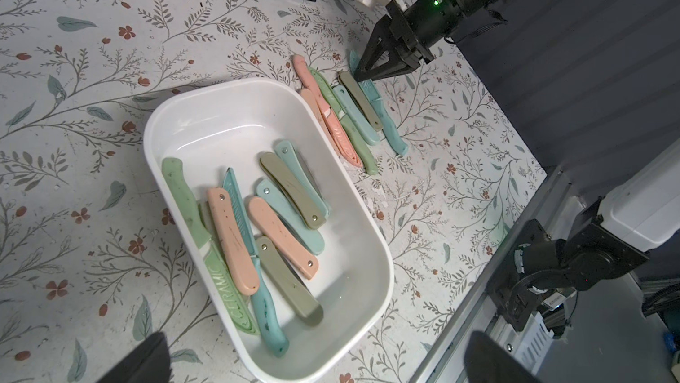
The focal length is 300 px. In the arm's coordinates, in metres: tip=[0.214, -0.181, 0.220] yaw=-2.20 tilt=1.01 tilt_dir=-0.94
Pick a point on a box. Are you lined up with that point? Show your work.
Box: at (153, 139)
Going straight down, the gripper lands at: (211, 342)
Offset right in the image ≈ -0.076 m
Offset up in the image ≈ 0.139 m
Image right, in the arm's axes = (cos(yaw), sin(yaw)) = (cos(-2.20), sin(-2.20)) = (-0.589, -0.808)
Image up, in the arm's axes = (-sin(yaw), cos(yaw)) = (0.808, -0.589)
Move = offset right × image right + offset up × image up = -0.076 × (-0.589, -0.808) + 0.139 × (0.808, -0.589) = (0.157, -0.020) m
New position = tip + move = (0.214, -0.181) + (0.157, -0.020) = (0.371, -0.201) m
Distance to move = √(0.157² + (-0.020)²) = 0.158 m
Lined up (within 0.02 m)? 0.158 ≥ 0.02, so no
